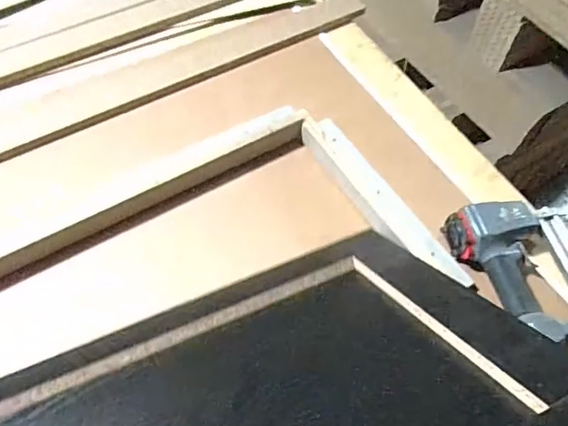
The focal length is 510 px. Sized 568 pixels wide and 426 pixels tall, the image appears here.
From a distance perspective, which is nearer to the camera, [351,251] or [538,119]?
[351,251]

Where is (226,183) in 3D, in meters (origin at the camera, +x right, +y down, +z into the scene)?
(-0.084, -0.043, 0.757)

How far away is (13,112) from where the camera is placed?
77.7 centimetres

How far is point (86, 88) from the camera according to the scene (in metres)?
0.835

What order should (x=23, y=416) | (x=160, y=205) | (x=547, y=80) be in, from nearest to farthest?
1. (x=23, y=416)
2. (x=160, y=205)
3. (x=547, y=80)

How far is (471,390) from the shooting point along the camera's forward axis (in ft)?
1.350

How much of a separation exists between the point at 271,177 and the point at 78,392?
391 mm

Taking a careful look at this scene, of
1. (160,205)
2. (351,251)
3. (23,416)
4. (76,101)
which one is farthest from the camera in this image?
(76,101)

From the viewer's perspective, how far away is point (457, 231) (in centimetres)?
65.3

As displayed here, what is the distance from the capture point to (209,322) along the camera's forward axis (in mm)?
570

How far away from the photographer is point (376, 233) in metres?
0.646

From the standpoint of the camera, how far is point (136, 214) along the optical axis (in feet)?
2.324

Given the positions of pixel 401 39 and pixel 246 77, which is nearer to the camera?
pixel 246 77

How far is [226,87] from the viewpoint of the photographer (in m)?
0.837

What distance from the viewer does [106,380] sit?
0.530 metres

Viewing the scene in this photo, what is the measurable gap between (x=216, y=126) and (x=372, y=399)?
1.788 ft

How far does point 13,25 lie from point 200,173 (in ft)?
1.349

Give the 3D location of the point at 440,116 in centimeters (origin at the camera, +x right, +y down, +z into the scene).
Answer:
(24.9, -15.3, 80.8)

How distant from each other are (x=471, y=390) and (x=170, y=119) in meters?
0.601

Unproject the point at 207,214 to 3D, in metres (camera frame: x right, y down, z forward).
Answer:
(-0.114, 0.002, 0.778)

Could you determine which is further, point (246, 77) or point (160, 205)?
point (246, 77)

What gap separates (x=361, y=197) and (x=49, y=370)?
0.416 metres

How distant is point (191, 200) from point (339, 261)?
0.824 ft
